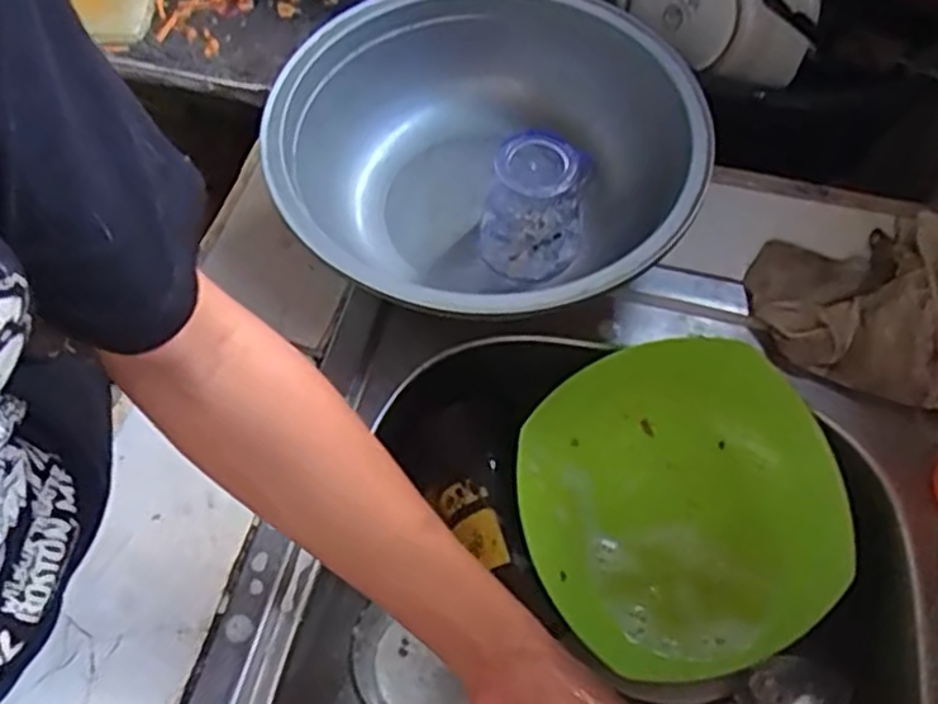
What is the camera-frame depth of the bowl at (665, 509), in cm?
55.4
